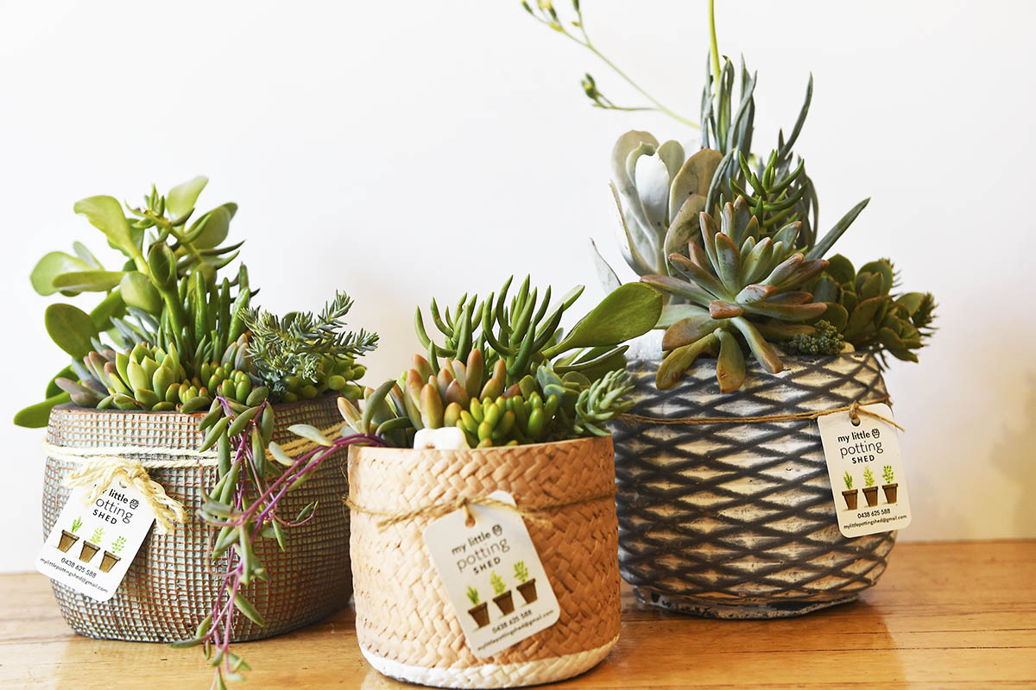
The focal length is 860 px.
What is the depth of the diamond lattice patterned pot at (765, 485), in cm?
76.2
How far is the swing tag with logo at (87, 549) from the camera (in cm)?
74.5
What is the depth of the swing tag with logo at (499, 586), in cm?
61.8
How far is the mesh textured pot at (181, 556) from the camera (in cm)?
75.8
